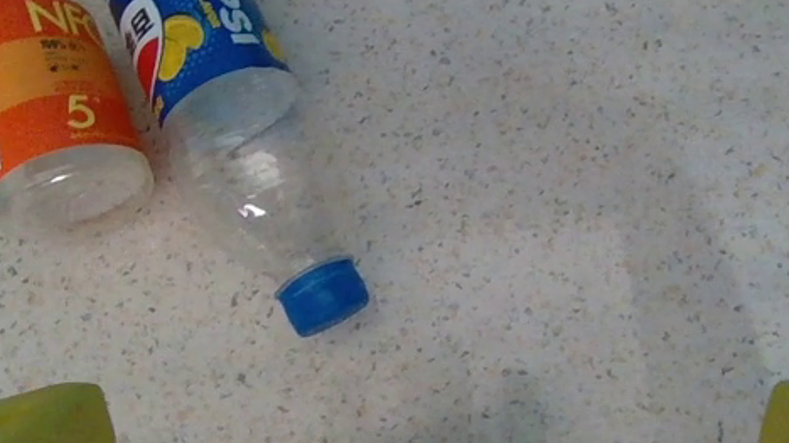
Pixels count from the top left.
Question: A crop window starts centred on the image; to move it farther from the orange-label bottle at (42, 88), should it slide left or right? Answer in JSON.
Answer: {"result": "right"}

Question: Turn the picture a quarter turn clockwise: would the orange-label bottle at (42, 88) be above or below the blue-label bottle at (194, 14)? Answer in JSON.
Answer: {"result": "above"}

